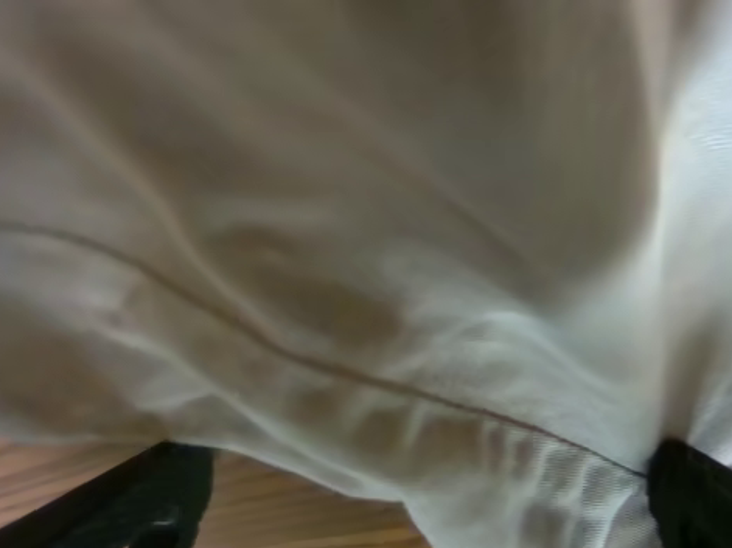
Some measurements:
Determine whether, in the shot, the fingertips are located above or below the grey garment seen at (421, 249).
below
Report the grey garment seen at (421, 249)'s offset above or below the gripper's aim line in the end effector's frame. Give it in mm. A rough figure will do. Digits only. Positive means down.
-47
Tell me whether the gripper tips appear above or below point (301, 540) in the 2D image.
above
